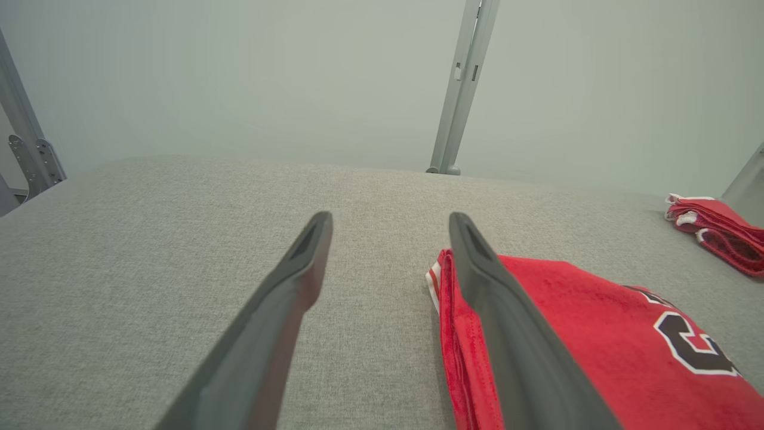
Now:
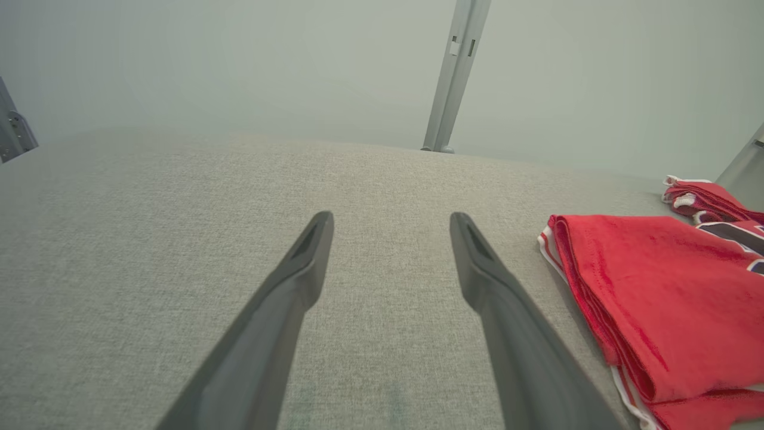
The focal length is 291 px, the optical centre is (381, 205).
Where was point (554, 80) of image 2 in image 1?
[555, 101]
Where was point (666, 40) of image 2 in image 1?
[664, 61]
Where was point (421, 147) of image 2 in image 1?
[428, 168]
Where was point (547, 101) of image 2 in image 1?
[549, 122]
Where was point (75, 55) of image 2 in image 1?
[101, 87]
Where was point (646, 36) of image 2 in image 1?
[643, 57]
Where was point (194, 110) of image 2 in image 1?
[212, 136]
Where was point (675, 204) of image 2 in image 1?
[678, 222]
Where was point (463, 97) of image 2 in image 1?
[468, 120]
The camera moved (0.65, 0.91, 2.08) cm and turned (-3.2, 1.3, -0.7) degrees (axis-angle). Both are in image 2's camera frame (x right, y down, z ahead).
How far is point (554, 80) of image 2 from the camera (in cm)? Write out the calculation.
Same point in image 1: (555, 101)
Lens distortion: small
Corrected for the turn = (555, 101) rotated by (3.2, -1.3, 0.7) degrees = (551, 86)
Parallax in y = 86 - 80 = 6 px, too small to triangulate
Depth ≈ 70.8 cm
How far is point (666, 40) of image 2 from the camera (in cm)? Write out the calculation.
Same point in image 1: (664, 61)
Lens distortion: too large to triangulate
Depth ≈ 67.1 cm
